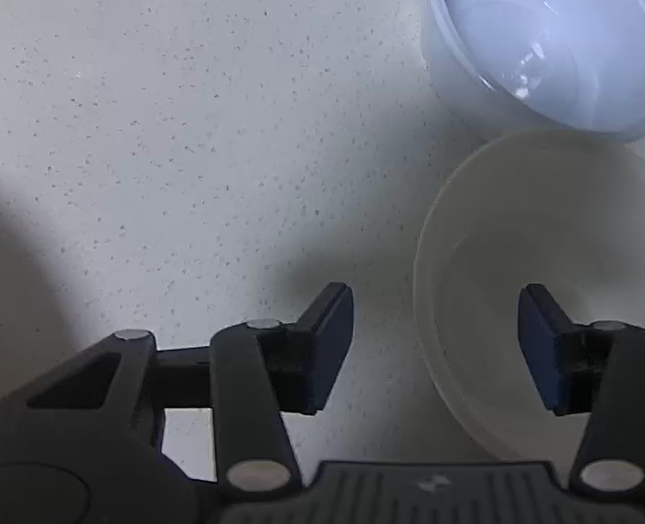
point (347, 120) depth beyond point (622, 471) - 7 inches
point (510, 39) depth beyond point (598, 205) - 2 inches
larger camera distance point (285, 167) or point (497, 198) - point (285, 167)
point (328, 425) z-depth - 8 inches
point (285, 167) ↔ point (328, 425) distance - 4 inches
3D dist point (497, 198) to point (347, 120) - 3 inches
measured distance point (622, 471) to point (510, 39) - 9 inches
